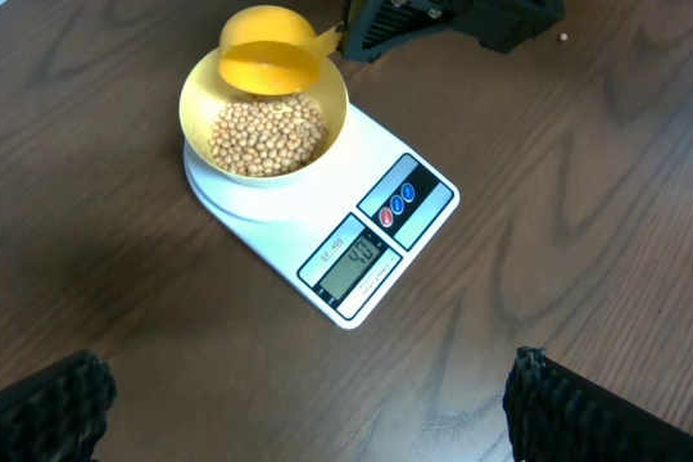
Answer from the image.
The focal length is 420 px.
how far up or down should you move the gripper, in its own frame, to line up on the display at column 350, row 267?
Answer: 3.7 inches down.
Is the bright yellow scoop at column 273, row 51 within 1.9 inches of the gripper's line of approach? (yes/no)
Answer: No.
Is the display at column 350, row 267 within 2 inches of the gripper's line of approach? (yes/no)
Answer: No.
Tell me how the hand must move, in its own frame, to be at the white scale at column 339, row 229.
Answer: 0.8 inches right / 2.8 inches down / 8.9 inches forward.
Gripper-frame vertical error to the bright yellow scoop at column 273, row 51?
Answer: 2.3 inches up.
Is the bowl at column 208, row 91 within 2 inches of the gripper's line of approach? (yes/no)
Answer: No.
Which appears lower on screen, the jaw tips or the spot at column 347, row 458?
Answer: The spot at column 347, row 458.
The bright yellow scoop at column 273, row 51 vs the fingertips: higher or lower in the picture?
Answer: Higher.
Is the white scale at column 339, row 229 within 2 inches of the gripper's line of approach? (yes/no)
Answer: No.
